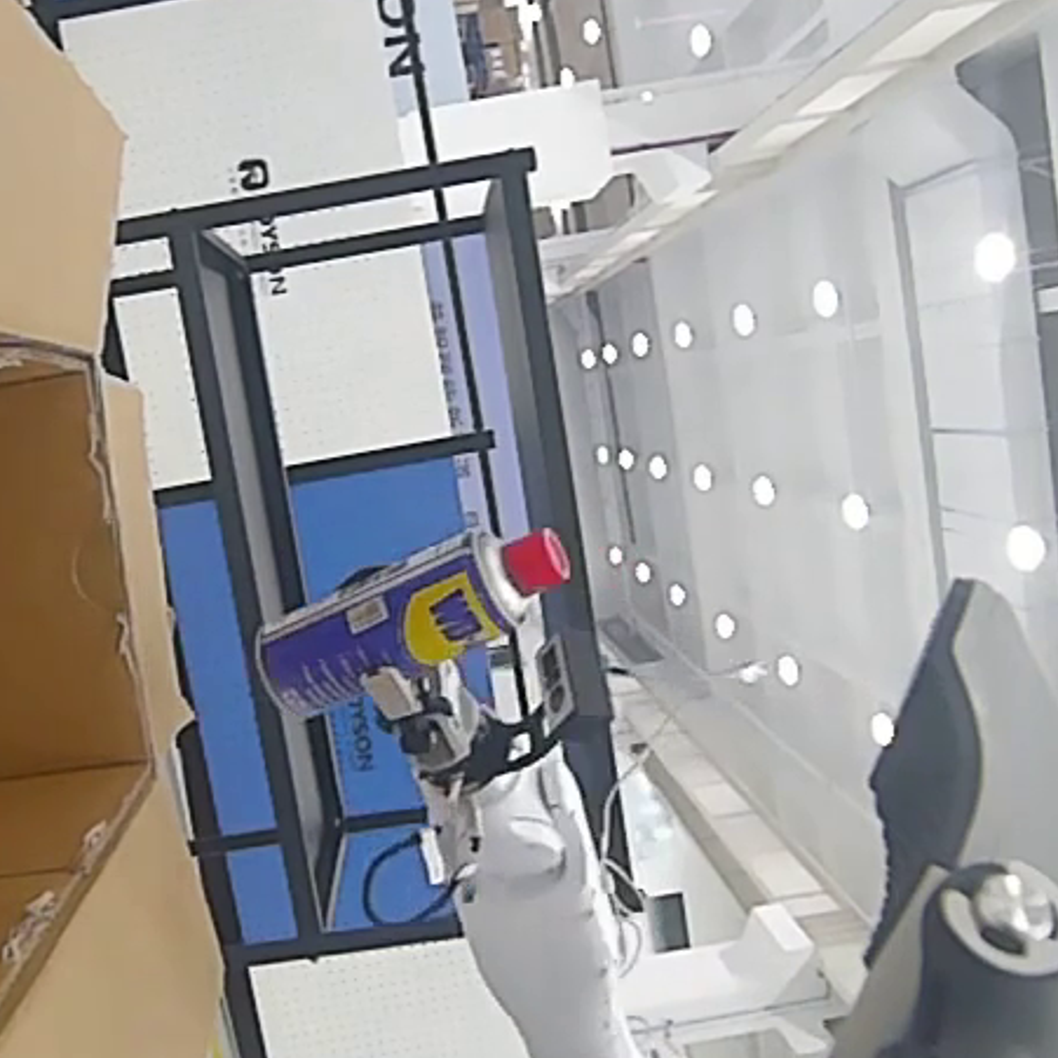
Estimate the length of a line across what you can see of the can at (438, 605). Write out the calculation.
Real span ≈ 19.8 cm
Endpoints: (259, 677), (566, 555)
Span in pixels = √((566 − 259)² + (677 − 555)²) = 330 px
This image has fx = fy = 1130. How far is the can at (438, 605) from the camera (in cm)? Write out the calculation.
Distance from the camera = focal length × real span / span in pixels = 1130 × 19.8 / 330 = 67.8 cm
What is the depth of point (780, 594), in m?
6.58
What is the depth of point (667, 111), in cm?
557.6
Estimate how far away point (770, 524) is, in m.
6.52
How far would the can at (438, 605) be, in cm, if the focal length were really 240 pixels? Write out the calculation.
Distance from the camera = focal length × real span / span in pixels = 240 × 19.8 / 330 = 14.4 cm
